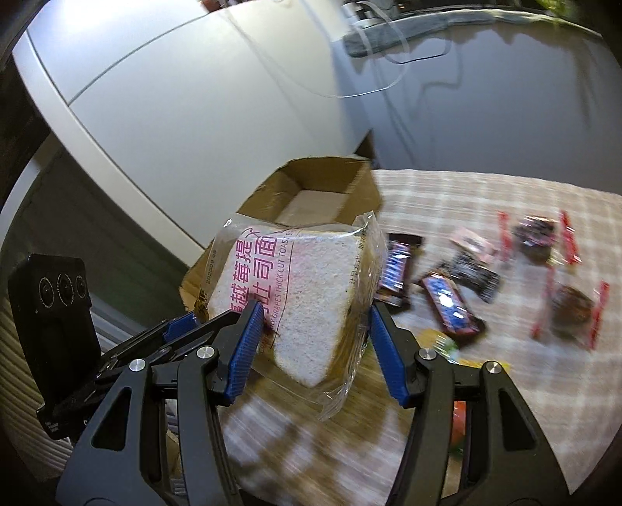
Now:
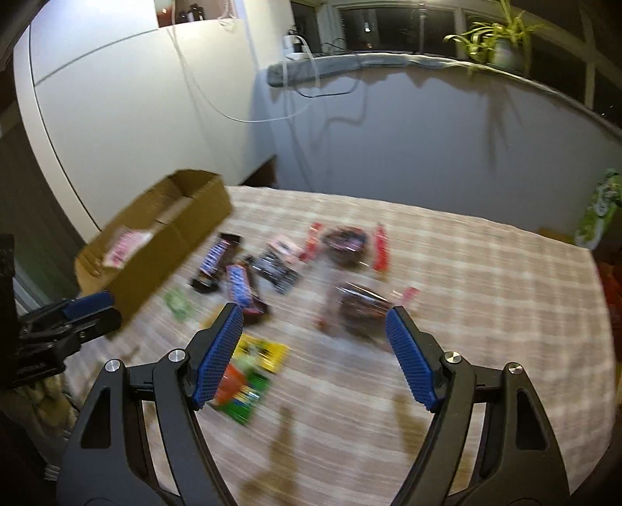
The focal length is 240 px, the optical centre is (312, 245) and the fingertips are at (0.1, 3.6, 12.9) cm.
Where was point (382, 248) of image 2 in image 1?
[570, 238]
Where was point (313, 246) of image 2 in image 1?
[508, 241]
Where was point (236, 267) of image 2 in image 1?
[436, 280]
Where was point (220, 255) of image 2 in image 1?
[403, 263]
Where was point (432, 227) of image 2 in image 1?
[589, 207]
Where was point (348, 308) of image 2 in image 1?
[565, 312]
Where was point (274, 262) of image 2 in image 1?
[472, 265]
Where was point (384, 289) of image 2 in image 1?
[576, 284]
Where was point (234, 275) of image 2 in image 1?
[439, 290]
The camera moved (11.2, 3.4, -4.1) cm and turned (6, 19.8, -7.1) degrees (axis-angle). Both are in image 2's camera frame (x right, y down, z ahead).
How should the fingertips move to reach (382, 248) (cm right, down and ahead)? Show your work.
In image 1: (570, 238)
Lens distortion: too large to triangulate
Depth ≈ 23.2 cm
Right of the camera ≈ 7.0 cm
Down from the camera ≈ 0.2 cm
Offset = (right, down, depth) − fingertips = (7.0, 0.2, 23.2) − (0.1, 3.6, 12.9) = (6.9, -3.4, 10.3) cm
Would the fingertips close on that exact spot? no
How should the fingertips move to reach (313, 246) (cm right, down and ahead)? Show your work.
In image 1: (508, 241)
Lens distortion: too large to triangulate
Depth ≈ 25.9 cm
Right of the camera = (x − centre x) × depth ÷ focal length = (313 − 312) × 25.9 ÷ 240 = 0.1 cm
Down from the camera = (y − centre y) × depth ÷ focal length = (246 − 245) × 25.9 ÷ 240 = 0.1 cm
Offset = (right, down, depth) − fingertips = (0.1, 0.1, 25.9) − (0.1, 3.6, 12.9) = (0.0, -3.5, 13.0) cm
Would the fingertips close on that exact spot? no
